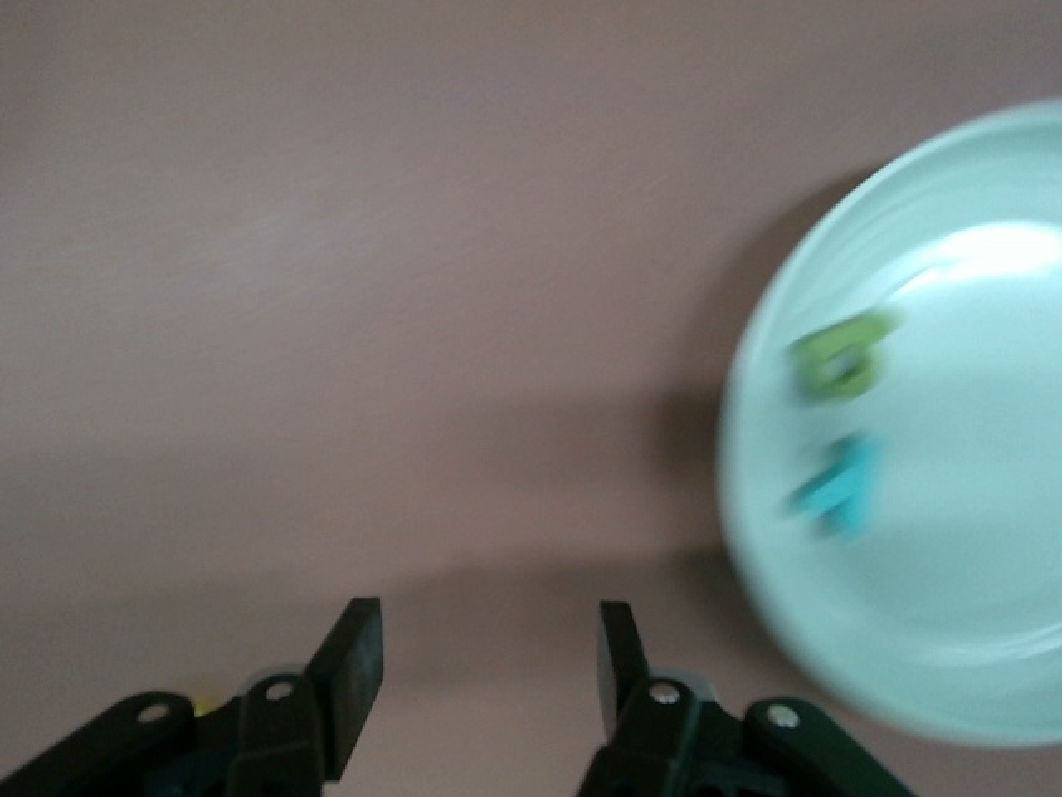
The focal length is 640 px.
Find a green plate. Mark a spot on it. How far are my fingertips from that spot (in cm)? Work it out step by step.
Where the fingertips would meet: pixel (492, 635), depth ≈ 16.4 cm
Green plate: pixel (928, 548), depth ≈ 22.2 cm
Ahead = object depth - fingertip depth = 22.2 - 16.4 = 5.8 cm
Right of the fingertips ≈ 14.8 cm
Down from the fingertips ≈ -0.8 cm
Total distance = √(ahead² + right² + down²) = √(5.8² + 14.8² + (-0.8)²) = 15.9 cm
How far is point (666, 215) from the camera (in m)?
0.214
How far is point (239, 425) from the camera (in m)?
0.222
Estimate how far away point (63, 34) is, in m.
0.207
